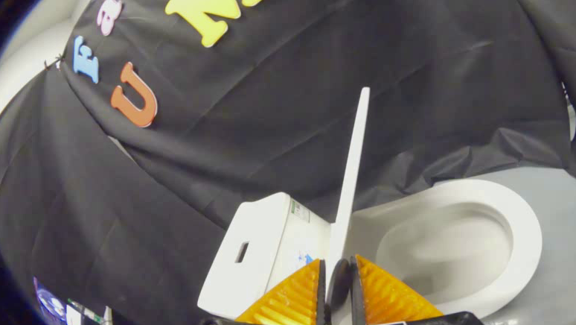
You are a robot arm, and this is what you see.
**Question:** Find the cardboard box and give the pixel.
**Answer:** Not in the image.

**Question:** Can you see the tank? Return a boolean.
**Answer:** True

